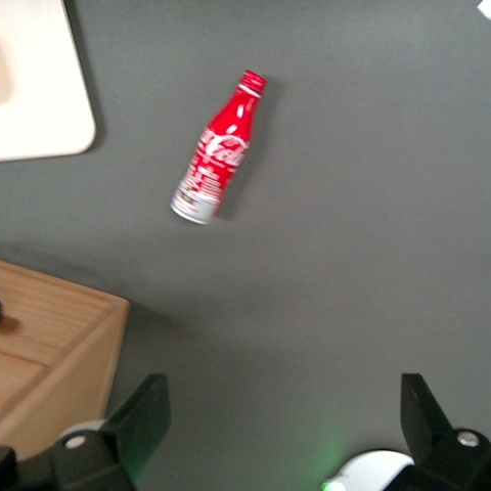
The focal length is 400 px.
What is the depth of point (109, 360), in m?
0.556
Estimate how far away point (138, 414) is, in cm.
11.5
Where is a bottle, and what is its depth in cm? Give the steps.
Pixel: (224, 140)
Opposite edges: (186, 218), (258, 75)
Span in pixels = sqrt((258 - 186)^2 + (218 - 75)^2) = 160 px
True span: about 18.6 cm
Depth = focal length * true span / span in pixels = 400 * 18.6 / 160 = 46.5 cm
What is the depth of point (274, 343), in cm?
58.7
